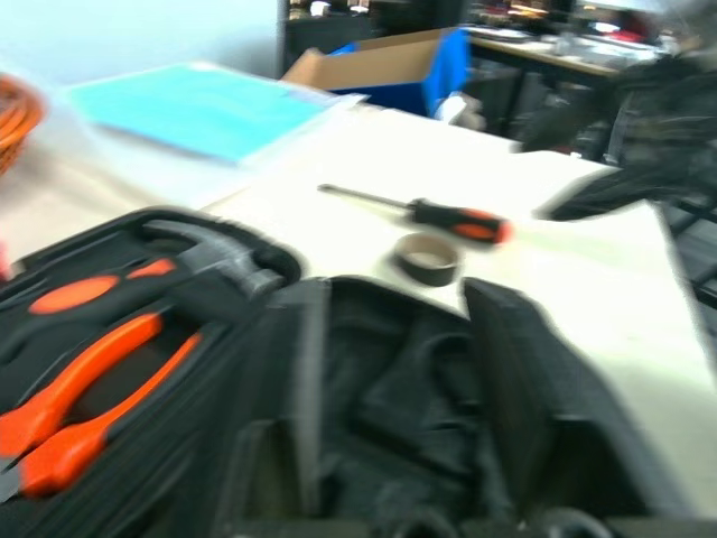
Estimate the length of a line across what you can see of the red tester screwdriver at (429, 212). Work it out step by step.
Physical size: about 16.4 cm
Edge pixels: (337, 186), (509, 235)
Apparent size = sqrt((509 - 337)^2 + (235 - 186)^2) = 179 px
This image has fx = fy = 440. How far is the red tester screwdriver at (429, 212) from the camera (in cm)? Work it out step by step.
Distance = focal length * physical size / apparent size = 440 * 16.4 / 179 = 40.3 cm
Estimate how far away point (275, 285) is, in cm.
26.3
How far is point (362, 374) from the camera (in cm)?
21.9
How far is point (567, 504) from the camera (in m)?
0.073
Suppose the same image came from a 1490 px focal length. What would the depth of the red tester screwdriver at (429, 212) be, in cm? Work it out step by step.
Distance = focal length * physical size / apparent size = 1490 * 16.4 / 179 = 136.5 cm
